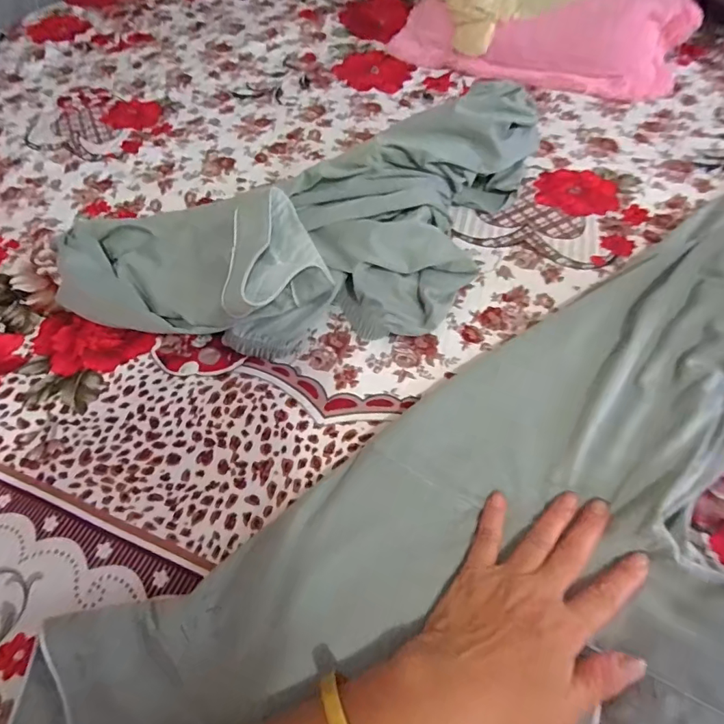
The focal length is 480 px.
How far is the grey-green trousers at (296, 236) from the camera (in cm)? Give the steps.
Endpoints: (56, 304), (539, 138)
Physical span ≈ 48.0 cm
Span in pixels = √((539 − 56)² + (304 − 138)²) = 511 px
Depth = focal length × physical span / span in pixels = 480 × 48.0 / 511 = 45.1 cm
